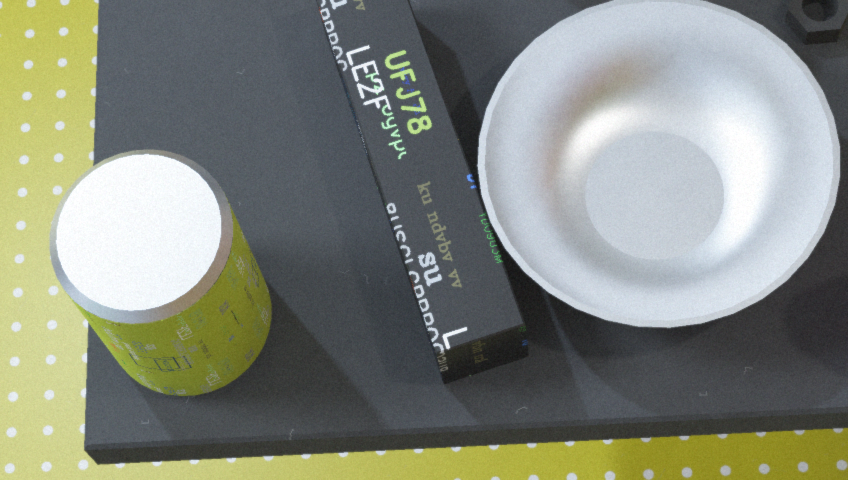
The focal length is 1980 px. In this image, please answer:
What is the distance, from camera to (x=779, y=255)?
849 millimetres

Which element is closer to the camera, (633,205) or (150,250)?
(150,250)

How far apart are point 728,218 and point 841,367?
0.269ft

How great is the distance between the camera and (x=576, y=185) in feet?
2.921

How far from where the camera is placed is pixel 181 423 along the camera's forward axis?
87.0 cm

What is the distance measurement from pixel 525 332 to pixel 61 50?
0.916 metres

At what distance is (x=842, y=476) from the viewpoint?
148.2cm

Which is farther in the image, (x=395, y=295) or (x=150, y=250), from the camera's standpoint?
(x=395, y=295)

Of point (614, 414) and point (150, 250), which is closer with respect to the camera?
point (150, 250)

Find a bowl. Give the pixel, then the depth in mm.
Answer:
[659,161], 892 mm

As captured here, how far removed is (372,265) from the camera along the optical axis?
0.889 metres

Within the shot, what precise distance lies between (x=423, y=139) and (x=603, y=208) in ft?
0.294

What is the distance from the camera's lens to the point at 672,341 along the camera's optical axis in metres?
0.866

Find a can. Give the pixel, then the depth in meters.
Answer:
(162, 271), 0.778 meters

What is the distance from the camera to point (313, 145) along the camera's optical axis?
91.2 cm

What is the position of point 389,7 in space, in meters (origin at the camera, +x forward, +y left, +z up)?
(0.883, 0.015, 0.104)

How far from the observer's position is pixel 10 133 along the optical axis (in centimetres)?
163.7

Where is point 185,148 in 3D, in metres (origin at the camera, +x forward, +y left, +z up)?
(0.917, 0.110, 0.042)

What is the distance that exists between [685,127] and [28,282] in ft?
2.697
